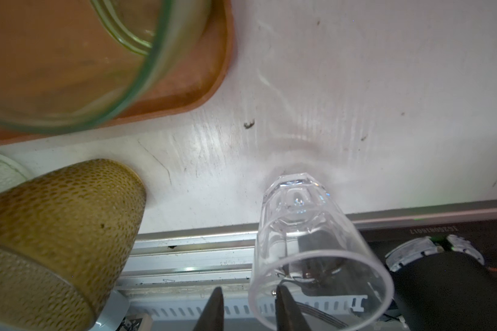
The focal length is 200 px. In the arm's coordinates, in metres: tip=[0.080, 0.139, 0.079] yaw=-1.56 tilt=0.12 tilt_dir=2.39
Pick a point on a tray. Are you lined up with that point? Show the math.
Tray: pixel (192, 81)
Where the gripper would land: (252, 200)
Gap right in the picture ~ -0.033 m
Gap up in the picture ~ 0.077 m
Picture right, in the arm's axes = (cos(yaw), sin(yaw)) = (cos(-1.56), sin(-1.56)) = (0.011, -1.000)
Picture up, in the arm's axes = (-sin(yaw), cos(yaw)) = (1.000, 0.011)
Move = gap right * picture right + gap up * picture up = -0.033 * (0.011, -1.000) + 0.077 * (1.000, 0.011) = (0.077, 0.034) m
New position = tip + move = (0.080, 0.139) + (0.077, 0.034) = (0.157, 0.173) m
Distance to move = sqrt(0.077**2 + 0.034**2) = 0.084 m
Lined up (within 0.02 m)? 0.084 >= 0.02, so no
